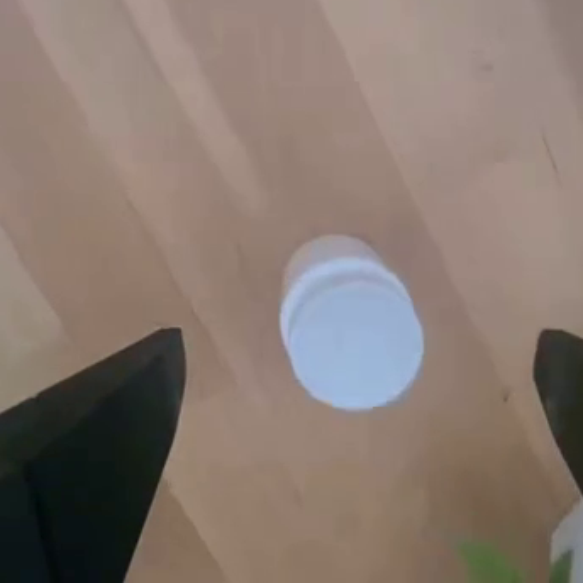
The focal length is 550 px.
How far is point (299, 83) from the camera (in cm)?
20.0
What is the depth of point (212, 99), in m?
0.200
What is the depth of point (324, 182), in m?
0.208
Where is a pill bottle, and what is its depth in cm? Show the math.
Pixel: (353, 322)
Endpoints: (283, 346), (411, 300)
Size in pixels = sqrt((411 - 283)^2 + (346 - 300)^2) = 136 px
True size ≈ 3.6 cm
Depth = focal length * true size / size in pixels = 550 * 3.6 / 136 = 14.6 cm
